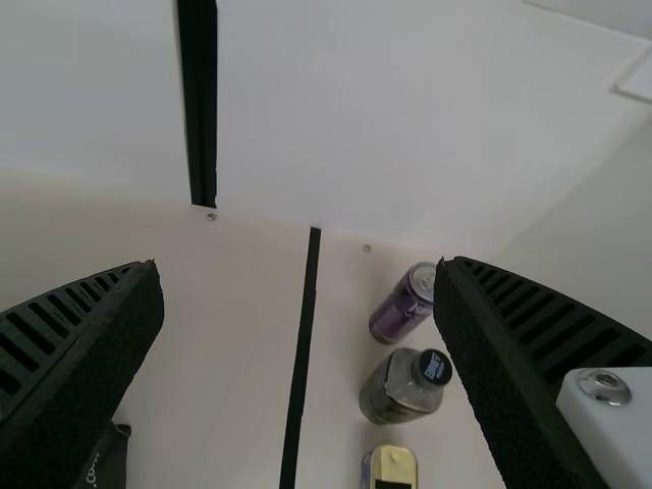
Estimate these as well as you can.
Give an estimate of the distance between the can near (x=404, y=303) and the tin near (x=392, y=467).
18.8 centimeters
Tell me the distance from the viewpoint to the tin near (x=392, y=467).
45.5 centimeters
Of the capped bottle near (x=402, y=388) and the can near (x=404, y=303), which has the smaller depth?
the capped bottle
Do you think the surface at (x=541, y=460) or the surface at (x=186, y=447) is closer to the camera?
the surface at (x=541, y=460)
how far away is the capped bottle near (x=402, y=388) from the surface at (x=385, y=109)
31.3 centimeters
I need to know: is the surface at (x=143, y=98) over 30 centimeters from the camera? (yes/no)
yes
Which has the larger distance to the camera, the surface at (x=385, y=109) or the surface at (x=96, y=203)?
the surface at (x=96, y=203)
